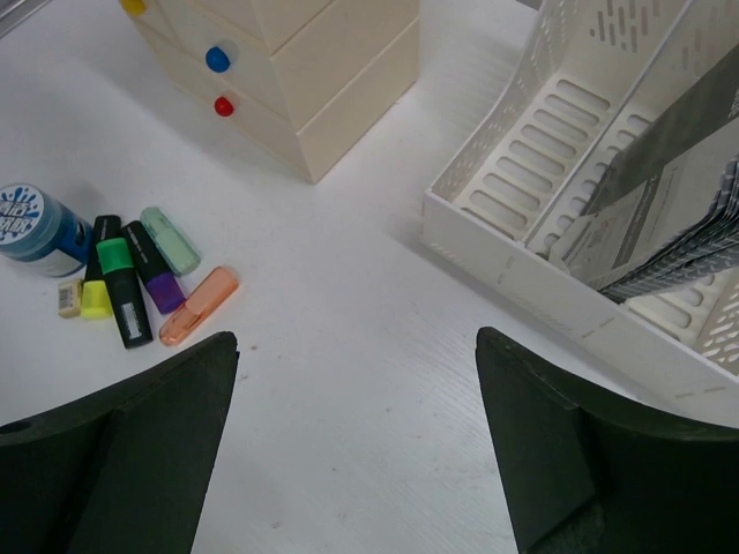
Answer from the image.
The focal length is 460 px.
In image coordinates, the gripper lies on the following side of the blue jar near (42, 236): right.
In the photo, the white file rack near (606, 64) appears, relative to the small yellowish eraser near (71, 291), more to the right.
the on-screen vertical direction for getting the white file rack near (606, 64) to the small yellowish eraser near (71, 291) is down
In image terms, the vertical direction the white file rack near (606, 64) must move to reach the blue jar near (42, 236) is down.
